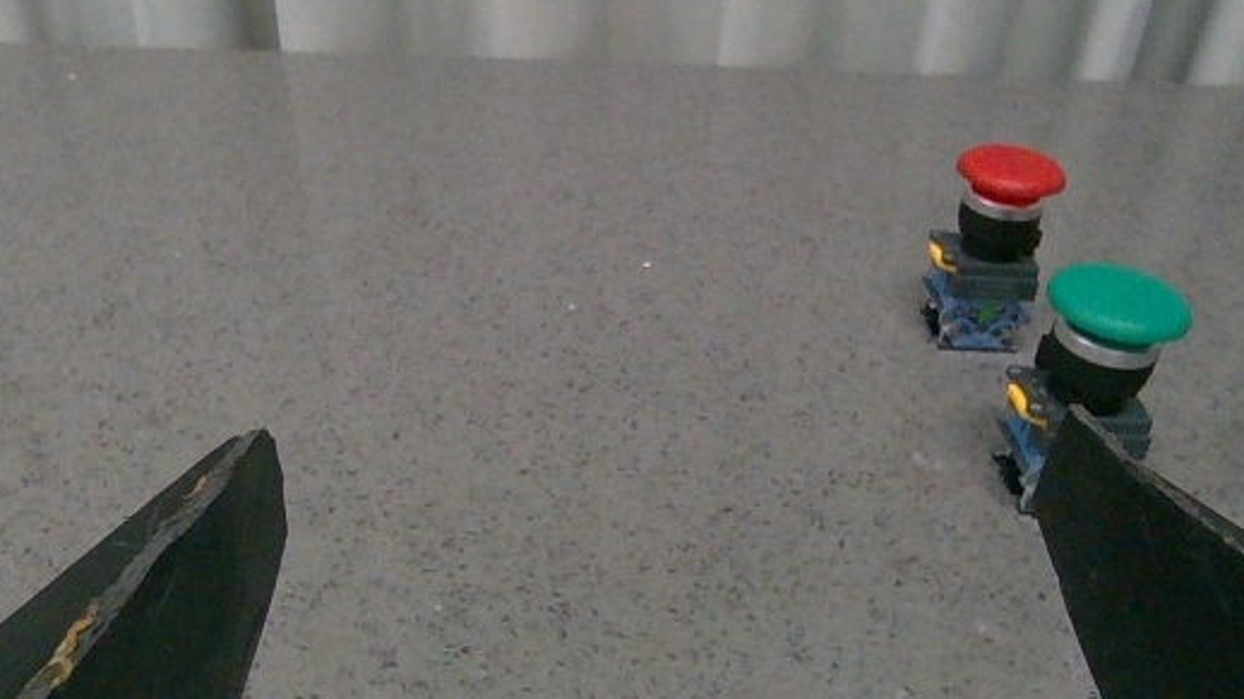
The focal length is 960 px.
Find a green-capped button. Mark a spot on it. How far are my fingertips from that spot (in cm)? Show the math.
Where the fingertips would meet: pixel (643, 454), depth ~ 10.2 cm
Green-capped button: pixel (1117, 303), depth ~ 27.5 cm
Ahead = object depth - fingertip depth = 27.5 - 10.2 = 17.3 cm
Right of the fingertips ~ 15.3 cm
Down from the fingertips ~ -0.6 cm
Straight-line distance = sqrt(ahead**2 + right**2 + down**2) = sqrt(17.3**2 + 15.3**2 + (-0.6)**2) = 23.1 cm
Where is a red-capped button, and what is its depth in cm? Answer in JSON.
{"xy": [1017, 176], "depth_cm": 34.7}
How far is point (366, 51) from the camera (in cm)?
70.8
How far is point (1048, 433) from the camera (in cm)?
28.7
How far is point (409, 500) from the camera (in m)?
0.307
